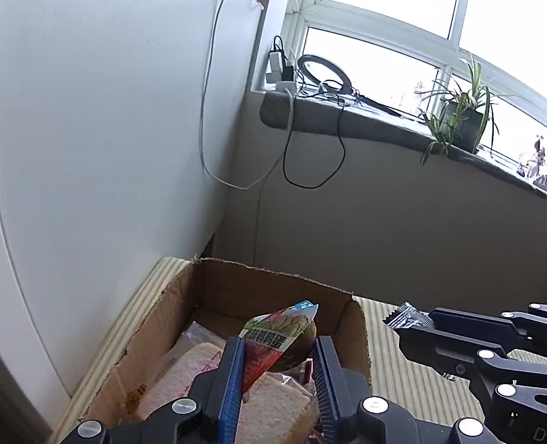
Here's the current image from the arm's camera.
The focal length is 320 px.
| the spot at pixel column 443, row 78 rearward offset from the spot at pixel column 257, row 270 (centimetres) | 92.0 |
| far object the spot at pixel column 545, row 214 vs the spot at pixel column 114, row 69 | spot at pixel column 545, row 214 |
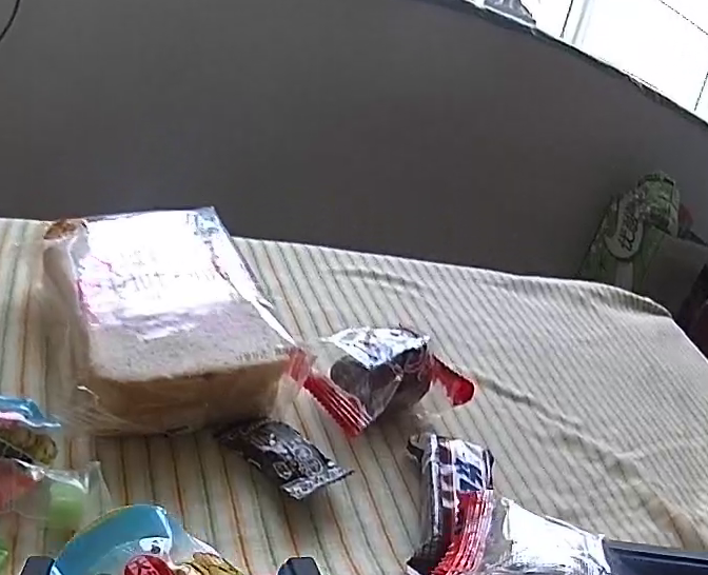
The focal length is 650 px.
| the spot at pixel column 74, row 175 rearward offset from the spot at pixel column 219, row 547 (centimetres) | 49.7 |
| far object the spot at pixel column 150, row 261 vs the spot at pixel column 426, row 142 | spot at pixel column 426, row 142 |
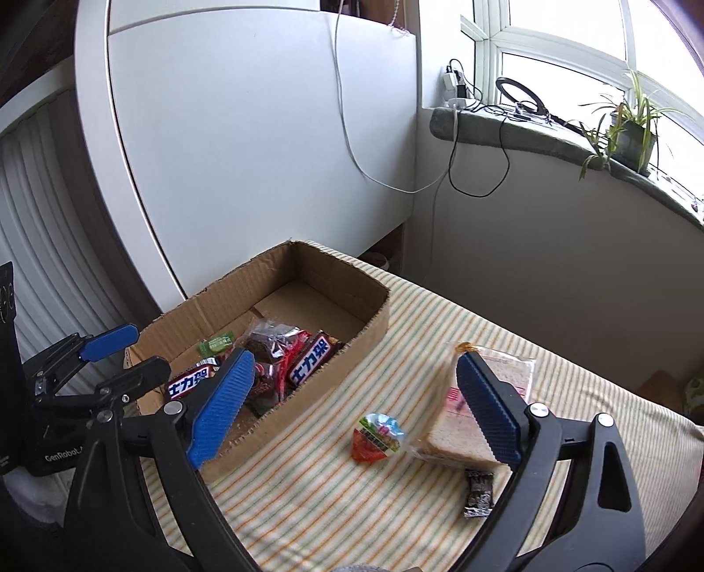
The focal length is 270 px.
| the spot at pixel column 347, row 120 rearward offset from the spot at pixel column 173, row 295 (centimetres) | 12.3 |
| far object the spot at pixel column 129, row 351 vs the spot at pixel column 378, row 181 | spot at pixel column 378, row 181 |
